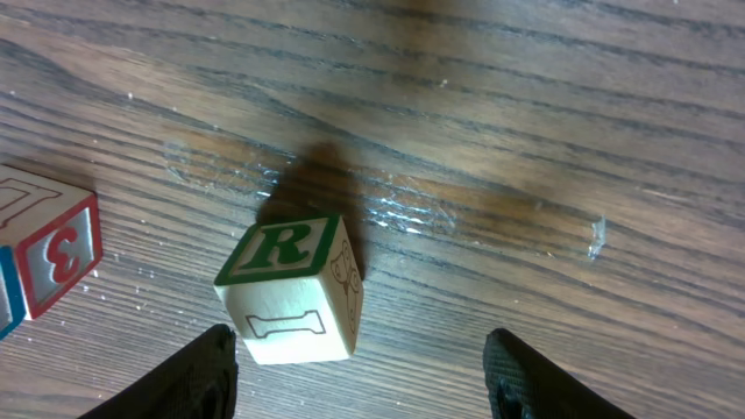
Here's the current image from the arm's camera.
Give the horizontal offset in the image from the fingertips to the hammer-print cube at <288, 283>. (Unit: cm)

About 1.9 cm to the left.

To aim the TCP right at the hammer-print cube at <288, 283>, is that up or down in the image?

Up, in its own frame.

